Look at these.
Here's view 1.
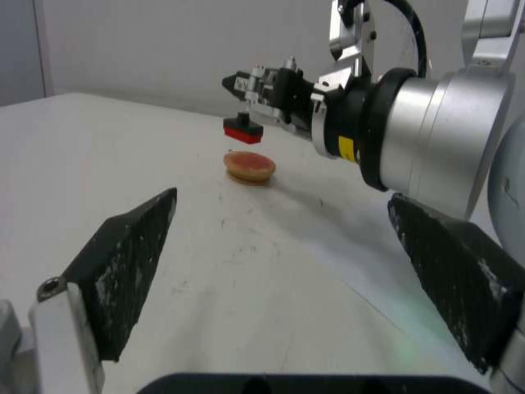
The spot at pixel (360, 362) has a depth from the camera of 0.167m.
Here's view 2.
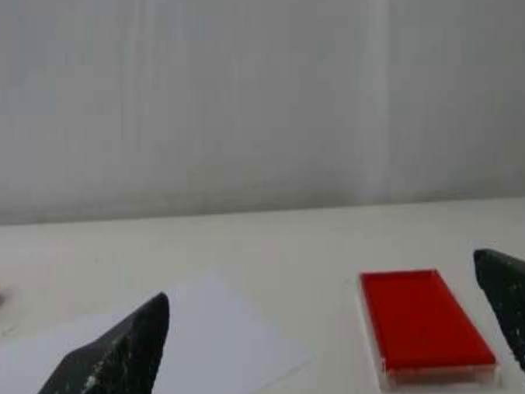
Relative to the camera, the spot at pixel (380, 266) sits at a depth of 0.412m.
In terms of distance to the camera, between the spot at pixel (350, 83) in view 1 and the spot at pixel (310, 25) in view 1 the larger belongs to the spot at pixel (310, 25) in view 1.
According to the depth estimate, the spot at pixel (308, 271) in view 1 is 0.238m from the camera.
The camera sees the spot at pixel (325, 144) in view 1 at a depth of 0.262m.
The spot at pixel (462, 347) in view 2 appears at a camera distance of 0.261m.
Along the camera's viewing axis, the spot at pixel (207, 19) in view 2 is 0.610m out.
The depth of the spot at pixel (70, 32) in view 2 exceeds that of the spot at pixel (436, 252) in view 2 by 0.218m.
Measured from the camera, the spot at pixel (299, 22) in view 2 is 0.590m away.
